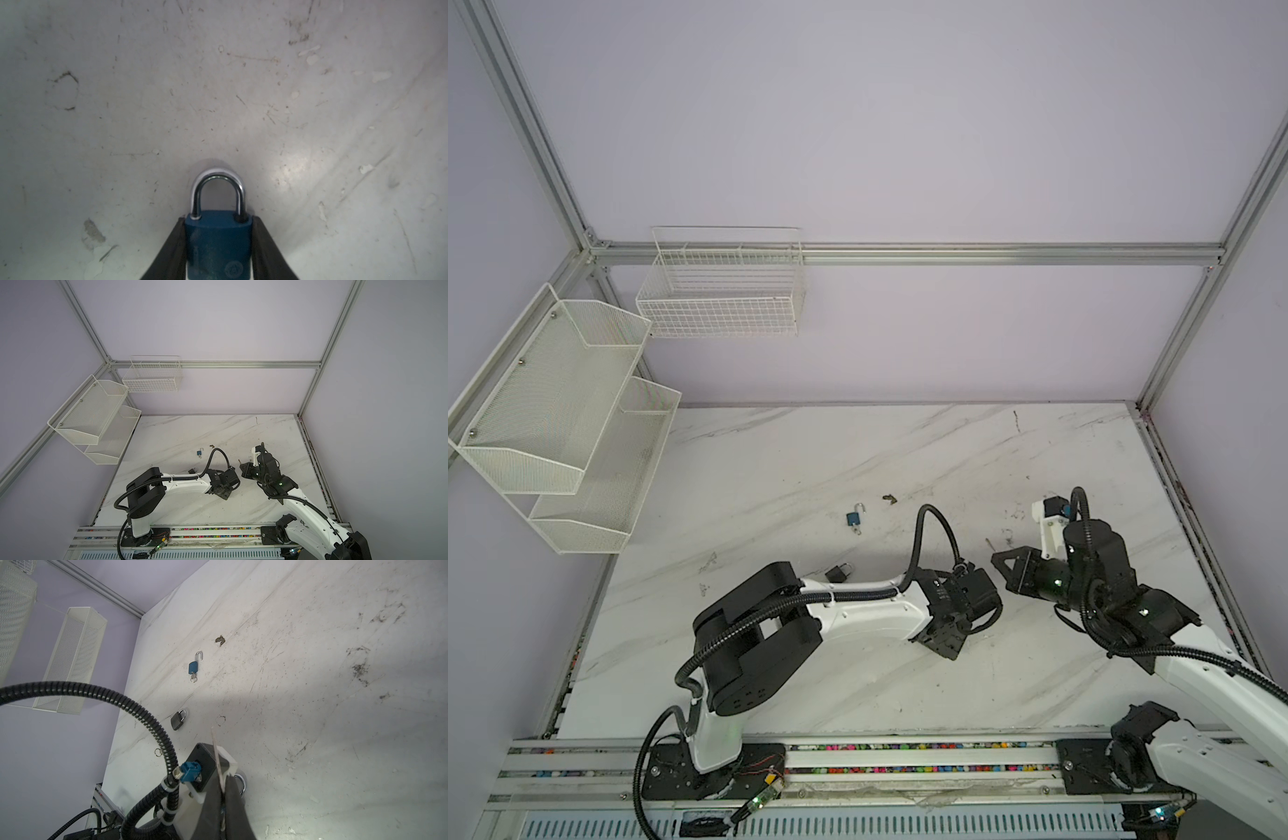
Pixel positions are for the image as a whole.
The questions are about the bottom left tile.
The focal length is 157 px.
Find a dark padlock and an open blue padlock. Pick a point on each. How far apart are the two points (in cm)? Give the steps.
Dark padlock: pixel (177, 720), depth: about 37.0 cm
Open blue padlock: pixel (193, 668), depth: about 38.1 cm
Difference across the image: about 12.1 cm
Depth difference = 38.1 - 37.0 = 1.1 cm
Total distance = sqrt(difference across the image^2 + depth difference^2) = sqrt(12.1^2 + 1.1^2) = 12.1 cm
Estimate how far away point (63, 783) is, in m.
0.549
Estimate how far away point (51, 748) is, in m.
0.529
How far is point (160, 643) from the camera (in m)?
0.549
